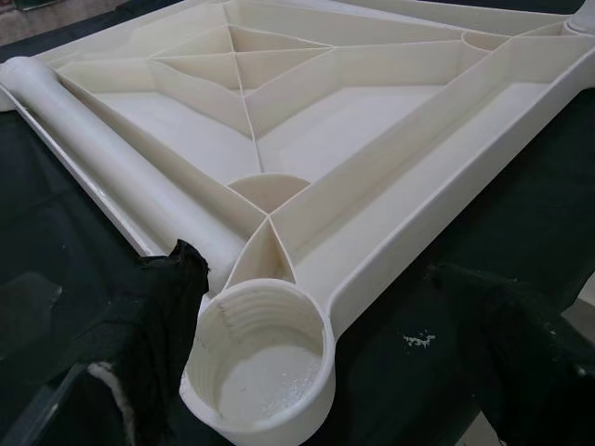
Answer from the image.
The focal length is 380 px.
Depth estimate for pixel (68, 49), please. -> 433 mm.
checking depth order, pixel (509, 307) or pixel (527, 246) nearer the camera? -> Pixel (509, 307).
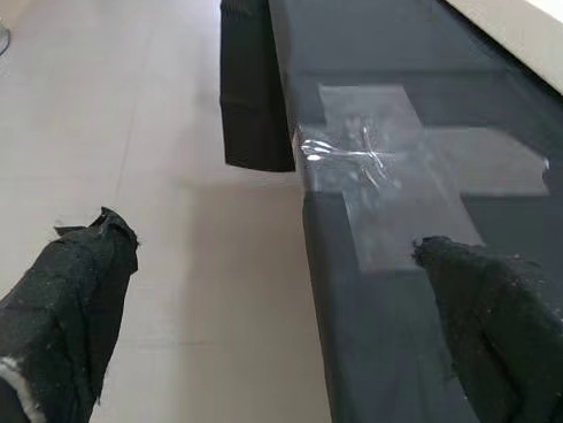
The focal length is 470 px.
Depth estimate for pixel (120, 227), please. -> 97 mm.
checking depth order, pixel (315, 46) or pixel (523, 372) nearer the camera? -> Pixel (523, 372).
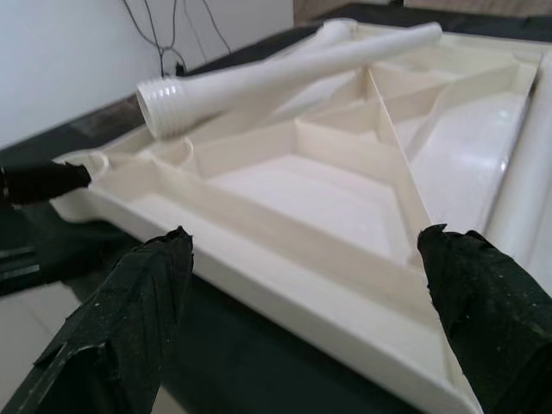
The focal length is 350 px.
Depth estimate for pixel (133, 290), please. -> 70 mm.
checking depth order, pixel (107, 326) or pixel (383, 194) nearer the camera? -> Pixel (107, 326).
